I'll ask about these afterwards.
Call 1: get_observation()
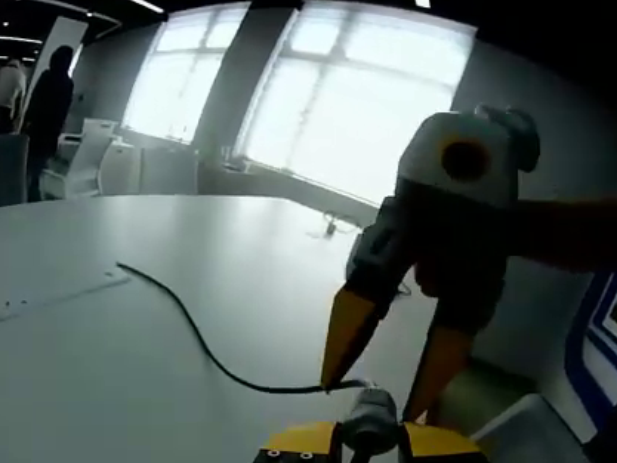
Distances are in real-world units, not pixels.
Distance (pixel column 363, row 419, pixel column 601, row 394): 199.0 centimetres
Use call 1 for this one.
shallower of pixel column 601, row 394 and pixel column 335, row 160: pixel column 601, row 394
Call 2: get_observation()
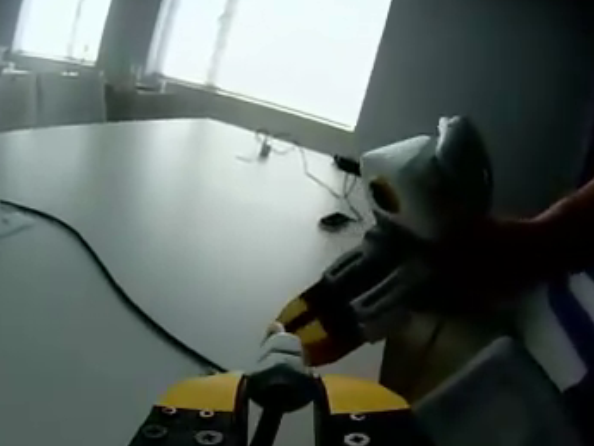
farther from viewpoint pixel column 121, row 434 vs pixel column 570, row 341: pixel column 570, row 341
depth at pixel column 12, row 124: 256.2 centimetres
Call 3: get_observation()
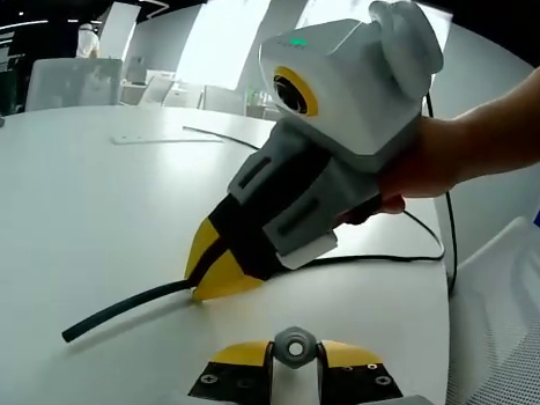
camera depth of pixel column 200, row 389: 5.9 centimetres
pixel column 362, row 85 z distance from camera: 8.2 centimetres
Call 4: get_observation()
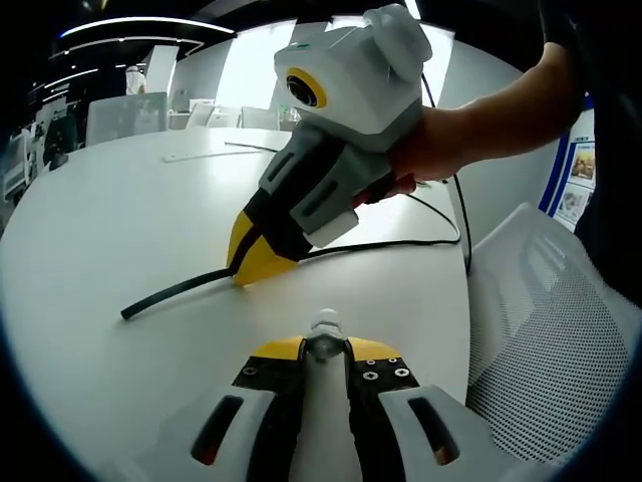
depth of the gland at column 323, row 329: 12.2 centimetres
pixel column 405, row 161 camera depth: 12.4 centimetres
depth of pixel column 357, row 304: 17.2 centimetres
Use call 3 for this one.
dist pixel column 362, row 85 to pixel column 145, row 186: 27.4 centimetres
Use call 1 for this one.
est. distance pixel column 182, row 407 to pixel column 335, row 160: 252.8 centimetres
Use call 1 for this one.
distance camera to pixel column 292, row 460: 7.4 centimetres
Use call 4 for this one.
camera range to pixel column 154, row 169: 29.4 centimetres
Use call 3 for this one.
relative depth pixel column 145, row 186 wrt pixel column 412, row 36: 20.8 centimetres
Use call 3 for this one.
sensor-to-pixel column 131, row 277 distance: 15.1 centimetres
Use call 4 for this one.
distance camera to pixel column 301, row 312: 15.0 centimetres
